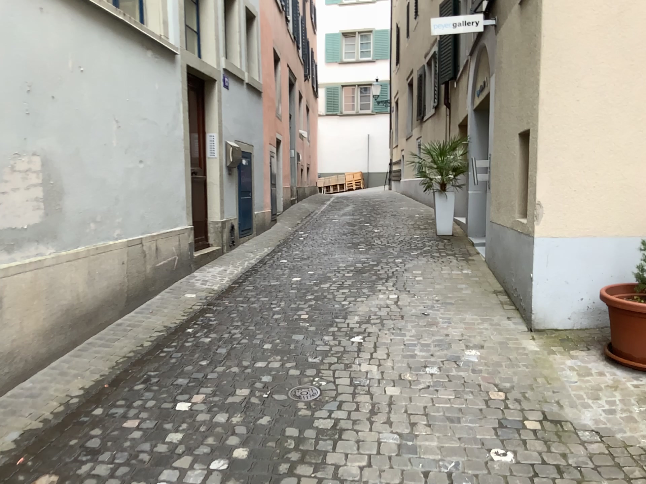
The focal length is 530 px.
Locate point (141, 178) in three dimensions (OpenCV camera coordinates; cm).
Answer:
(-154, -55, 466)

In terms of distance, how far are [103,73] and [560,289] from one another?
151 inches

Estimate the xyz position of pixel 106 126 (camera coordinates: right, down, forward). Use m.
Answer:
(-1.63, -0.89, 4.11)

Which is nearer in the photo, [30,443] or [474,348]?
[30,443]

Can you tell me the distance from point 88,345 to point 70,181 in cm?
117

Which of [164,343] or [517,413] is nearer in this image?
[517,413]

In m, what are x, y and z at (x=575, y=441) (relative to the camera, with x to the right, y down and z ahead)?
(1.23, 0.95, 2.56)

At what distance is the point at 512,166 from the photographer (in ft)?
15.2

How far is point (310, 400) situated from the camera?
9.94 ft

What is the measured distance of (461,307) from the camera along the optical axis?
15.1 ft

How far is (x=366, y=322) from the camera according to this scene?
14.1 ft

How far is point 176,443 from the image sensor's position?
262cm

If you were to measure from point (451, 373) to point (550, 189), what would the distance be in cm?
164

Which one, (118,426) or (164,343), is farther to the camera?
(164,343)

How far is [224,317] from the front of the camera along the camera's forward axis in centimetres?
456

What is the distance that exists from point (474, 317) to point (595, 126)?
5.58ft

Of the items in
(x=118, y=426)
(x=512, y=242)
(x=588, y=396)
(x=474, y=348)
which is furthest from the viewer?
(x=512, y=242)

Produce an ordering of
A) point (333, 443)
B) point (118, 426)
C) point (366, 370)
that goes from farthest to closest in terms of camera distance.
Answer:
point (366, 370), point (118, 426), point (333, 443)

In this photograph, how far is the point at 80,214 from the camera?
3807mm

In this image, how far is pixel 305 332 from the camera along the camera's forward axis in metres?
4.12

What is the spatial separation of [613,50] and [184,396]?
3730mm

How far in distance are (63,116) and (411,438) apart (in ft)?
9.81

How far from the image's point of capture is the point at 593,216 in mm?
3947
